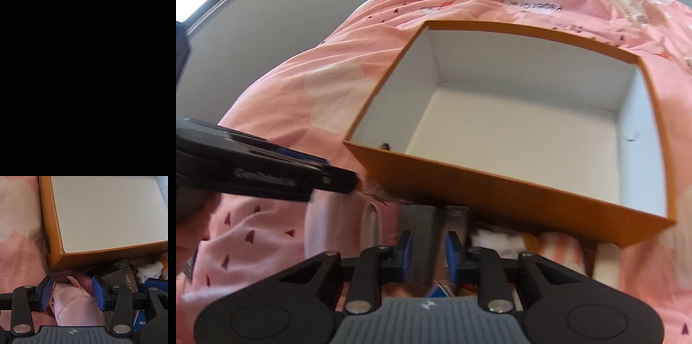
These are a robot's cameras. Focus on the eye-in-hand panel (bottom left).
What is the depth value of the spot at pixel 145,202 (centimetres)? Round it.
It's roughly 30 centimetres from the lens.
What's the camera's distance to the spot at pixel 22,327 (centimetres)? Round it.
That's 6 centimetres.
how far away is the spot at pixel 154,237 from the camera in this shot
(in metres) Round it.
The camera is 0.29 metres from the spot at pixel 154,237.
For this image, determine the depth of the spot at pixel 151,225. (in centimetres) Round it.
The spot at pixel 151,225 sits about 30 centimetres away.
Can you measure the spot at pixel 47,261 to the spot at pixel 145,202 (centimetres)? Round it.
Looks like 23 centimetres.
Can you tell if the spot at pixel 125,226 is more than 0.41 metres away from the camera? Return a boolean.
False
